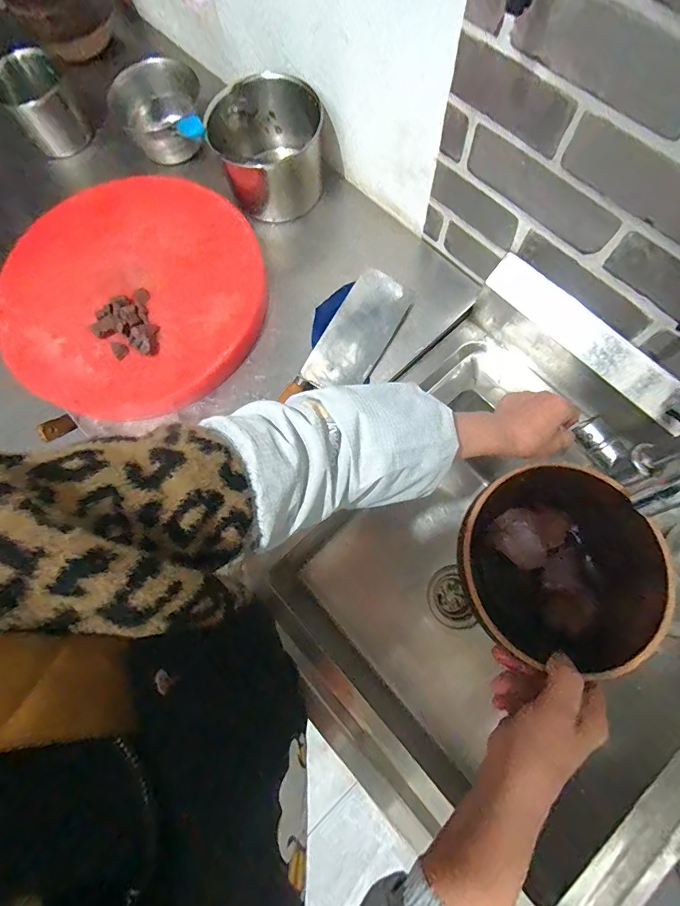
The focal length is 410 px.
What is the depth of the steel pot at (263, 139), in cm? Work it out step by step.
Endpoints: (265, 72), (265, 222)
Physical span ≈ 24.0 cm
Apparent span = 222 − 72 = 150 px
Distance = focal length × physical span ÷ apparent span = 410 × 24.0 ÷ 150 = 65.6 cm
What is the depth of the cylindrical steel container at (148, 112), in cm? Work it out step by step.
Endpoints: (159, 56), (160, 165)
Physical span ≈ 18.5 cm
Apparent span = √((160 − 159)² + (165 − 56)²) = 109 px
Distance = focal length × physical span ÷ apparent span = 410 × 18.5 ÷ 109 = 69.6 cm
